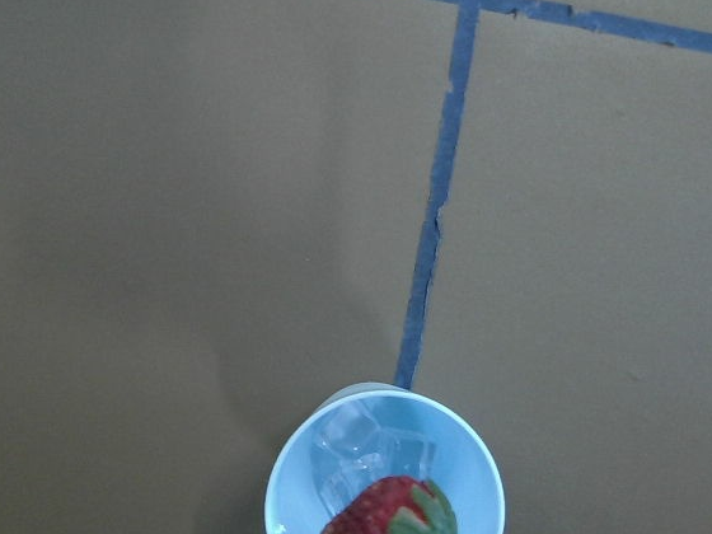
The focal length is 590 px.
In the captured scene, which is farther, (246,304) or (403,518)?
(246,304)

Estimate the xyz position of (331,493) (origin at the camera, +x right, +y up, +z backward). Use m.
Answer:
(-0.011, -0.098, -0.254)

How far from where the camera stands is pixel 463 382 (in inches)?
10.82

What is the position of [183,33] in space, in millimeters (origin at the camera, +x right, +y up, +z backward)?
(-80, 108, -274)

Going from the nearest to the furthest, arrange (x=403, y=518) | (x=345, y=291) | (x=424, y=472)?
(x=403, y=518) < (x=424, y=472) < (x=345, y=291)

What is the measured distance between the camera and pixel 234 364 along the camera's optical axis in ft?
0.888

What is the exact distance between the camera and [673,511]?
0.277 meters

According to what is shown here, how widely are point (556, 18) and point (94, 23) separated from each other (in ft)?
0.707

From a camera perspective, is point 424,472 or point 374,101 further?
point 374,101

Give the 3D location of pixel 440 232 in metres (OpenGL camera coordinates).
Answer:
(0.039, 0.016, -0.276)

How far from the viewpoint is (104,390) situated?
26.8cm

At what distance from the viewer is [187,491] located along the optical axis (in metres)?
0.267

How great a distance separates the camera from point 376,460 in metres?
0.259

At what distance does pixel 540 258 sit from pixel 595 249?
0.026 m

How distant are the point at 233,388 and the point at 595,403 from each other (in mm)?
169

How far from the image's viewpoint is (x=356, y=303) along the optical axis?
0.274 m

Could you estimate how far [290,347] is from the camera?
0.892 feet

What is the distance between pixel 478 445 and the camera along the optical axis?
0.198 meters

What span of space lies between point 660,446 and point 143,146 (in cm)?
27.9

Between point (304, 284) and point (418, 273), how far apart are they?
53 mm

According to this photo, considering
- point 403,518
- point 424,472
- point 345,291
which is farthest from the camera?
point 345,291

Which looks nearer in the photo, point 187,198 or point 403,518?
point 403,518

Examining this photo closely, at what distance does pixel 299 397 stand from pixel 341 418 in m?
0.024
